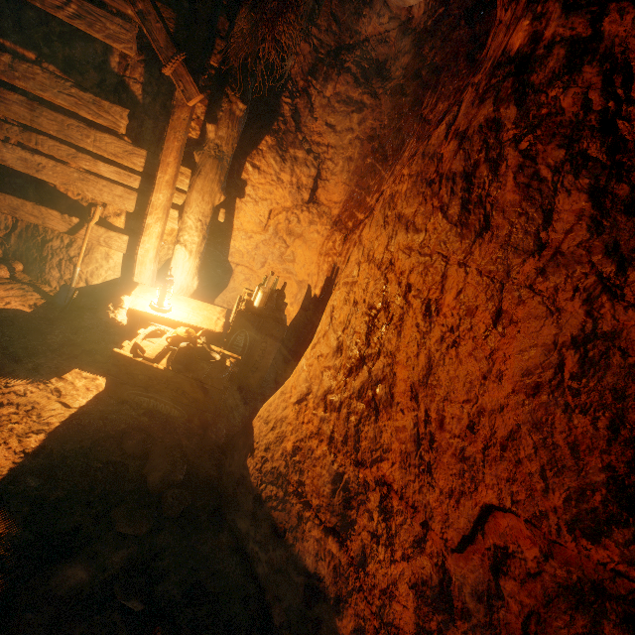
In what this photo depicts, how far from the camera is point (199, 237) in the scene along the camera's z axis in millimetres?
3783

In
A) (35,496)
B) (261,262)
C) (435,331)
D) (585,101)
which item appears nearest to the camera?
(585,101)

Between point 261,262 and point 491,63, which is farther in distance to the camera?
point 261,262

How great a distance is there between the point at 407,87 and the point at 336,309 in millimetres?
2604

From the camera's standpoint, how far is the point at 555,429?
37.8 inches

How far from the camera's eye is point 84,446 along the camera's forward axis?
98.2 inches

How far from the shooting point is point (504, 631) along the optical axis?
1.11m

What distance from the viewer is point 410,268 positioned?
183cm

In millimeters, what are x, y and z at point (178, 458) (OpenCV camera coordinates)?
(-1147, 1164, 2613)

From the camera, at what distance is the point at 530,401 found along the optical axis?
3.43ft

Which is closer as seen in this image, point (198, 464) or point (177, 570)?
point (177, 570)

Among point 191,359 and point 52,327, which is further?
point 52,327

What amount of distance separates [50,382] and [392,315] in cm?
307

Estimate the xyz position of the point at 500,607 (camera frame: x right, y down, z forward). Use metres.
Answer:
(0.66, 1.04, 1.14)

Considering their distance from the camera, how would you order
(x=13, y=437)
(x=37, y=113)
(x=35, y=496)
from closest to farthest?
(x=35, y=496) → (x=13, y=437) → (x=37, y=113)

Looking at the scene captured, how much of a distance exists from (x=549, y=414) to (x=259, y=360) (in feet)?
10.3

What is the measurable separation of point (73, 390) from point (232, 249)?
269 cm

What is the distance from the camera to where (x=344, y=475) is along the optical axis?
2.01 m

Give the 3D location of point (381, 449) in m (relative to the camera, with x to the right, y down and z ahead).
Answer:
(0.37, 0.76, 1.82)

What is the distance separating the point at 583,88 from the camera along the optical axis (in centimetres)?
100

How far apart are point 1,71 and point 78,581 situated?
171 inches

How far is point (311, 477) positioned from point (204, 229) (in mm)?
2971

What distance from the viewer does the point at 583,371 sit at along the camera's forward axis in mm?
897
